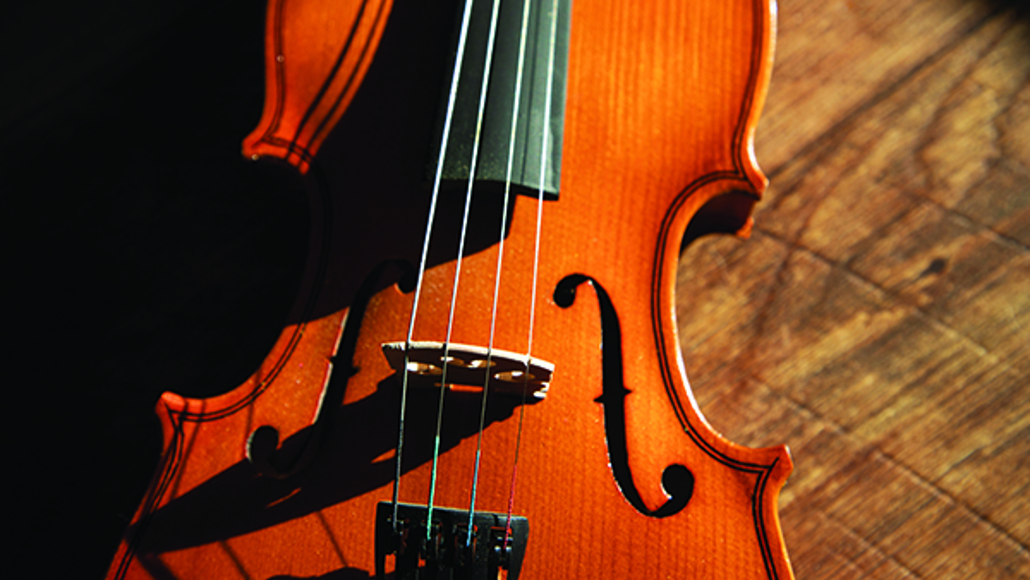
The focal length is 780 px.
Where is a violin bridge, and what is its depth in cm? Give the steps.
Position in the image: (471, 368)
Edge pixels: (383, 352), (550, 378)
Span in the image = √((550 − 383)² + (378 − 352)²) = 169 px
Physical span ≈ 4.2 cm
Distance from the camera = focal length × physical span / span in the image = 780 × 4.2 / 169 = 19.4 cm
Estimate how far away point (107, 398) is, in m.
0.27
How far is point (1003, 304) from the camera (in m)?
0.28
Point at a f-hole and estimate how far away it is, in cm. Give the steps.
Position in the image: (618, 407)
Edge pixels: (574, 275), (663, 517)
Span in the image = √((663 − 574)² + (517 − 275)²) = 258 px
Physical span ≈ 6.8 cm
Distance from the camera = focal length × physical span / span in the image = 780 × 6.8 / 258 = 20.6 cm
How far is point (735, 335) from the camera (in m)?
0.28
